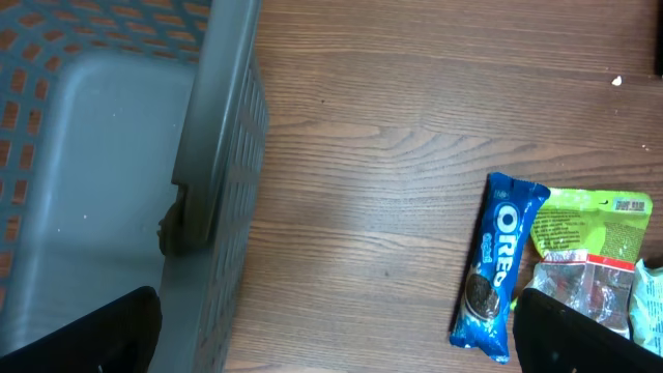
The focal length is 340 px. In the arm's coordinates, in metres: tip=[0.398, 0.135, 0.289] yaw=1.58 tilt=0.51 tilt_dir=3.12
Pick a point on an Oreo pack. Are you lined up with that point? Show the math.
Oreo pack: pixel (516, 197)
Where the gripper would land: (326, 229)
Offset right in the picture: about 0.205 m
Offset up in the picture: about 0.040 m
Picture right, in the arm's axes = (cos(yaw), sin(yaw)) = (cos(1.58), sin(1.58)) = (-0.009, 1.000)
Picture up, in the arm's axes = (-sin(yaw), cos(yaw)) = (-1.000, -0.009)
Move = offset right * picture right + offset up * picture up = 0.205 * (-0.009, 1.000) + 0.040 * (-1.000, -0.009) = (-0.042, 0.205) m
Goal = tip + move = (0.398, 0.135) + (-0.042, 0.205) = (0.356, 0.340) m
Length of the move = sqrt((-0.042)^2 + 0.205^2) = 0.209 m
Lined up (within 0.02 m)? 0.209 >= 0.02, so no
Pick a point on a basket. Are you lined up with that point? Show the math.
Basket: pixel (135, 114)
Where the gripper would land: (326, 229)
Offset right in the picture: about -0.222 m
Offset up in the picture: about 0.129 m
Picture right, in the arm's axes = (cos(yaw), sin(yaw)) = (cos(1.58), sin(1.58)) = (-0.009, 1.000)
Picture up, in the arm's axes = (-sin(yaw), cos(yaw)) = (-1.000, -0.009)
Move = offset right * picture right + offset up * picture up = -0.222 * (-0.009, 1.000) + 0.129 * (-1.000, -0.009) = (-0.127, -0.223) m
Goal = tip + move = (0.398, 0.135) + (-0.127, -0.223) = (0.271, -0.088) m
Length of the move = sqrt((-0.127)^2 + (-0.223)^2) = 0.257 m
Lined up (within 0.02 m)? 0.257 >= 0.02, so no
